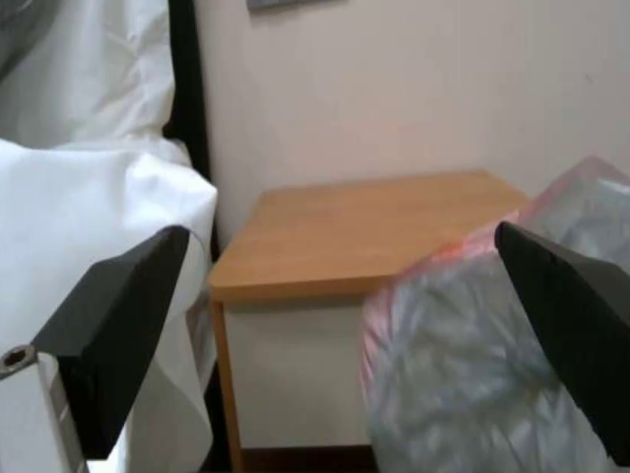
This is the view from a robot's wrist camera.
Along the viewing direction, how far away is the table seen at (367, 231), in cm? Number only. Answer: 43.2
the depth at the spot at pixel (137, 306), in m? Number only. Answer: 0.091
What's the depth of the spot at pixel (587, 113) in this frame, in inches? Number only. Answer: 24.1
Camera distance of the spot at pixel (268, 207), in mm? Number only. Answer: 574
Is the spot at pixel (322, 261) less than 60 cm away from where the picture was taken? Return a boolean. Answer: true
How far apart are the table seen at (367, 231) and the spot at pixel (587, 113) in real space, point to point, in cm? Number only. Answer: 45.2
